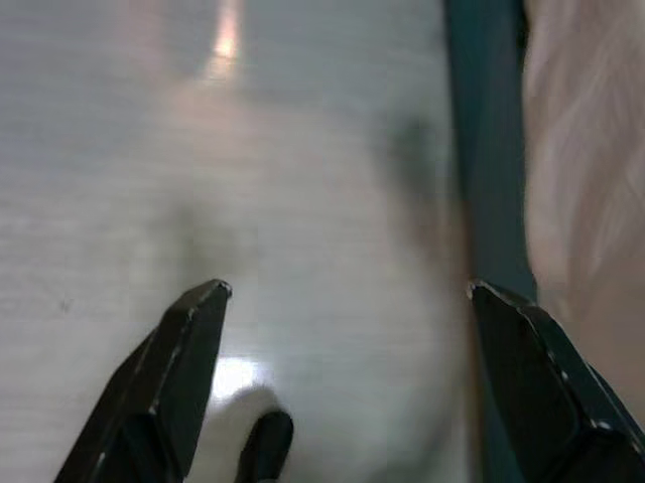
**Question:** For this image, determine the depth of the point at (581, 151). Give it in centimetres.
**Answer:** It's about 50.4 centimetres away.

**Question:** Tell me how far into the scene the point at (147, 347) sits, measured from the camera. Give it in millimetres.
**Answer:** It's about 78 millimetres away.

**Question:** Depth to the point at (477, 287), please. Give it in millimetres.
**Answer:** Looks like 113 millimetres.

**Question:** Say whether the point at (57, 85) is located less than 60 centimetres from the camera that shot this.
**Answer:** Nope

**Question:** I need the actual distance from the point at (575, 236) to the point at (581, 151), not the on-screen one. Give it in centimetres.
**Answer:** Around 10.8 centimetres, point to point.

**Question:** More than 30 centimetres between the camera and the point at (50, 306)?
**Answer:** Yep

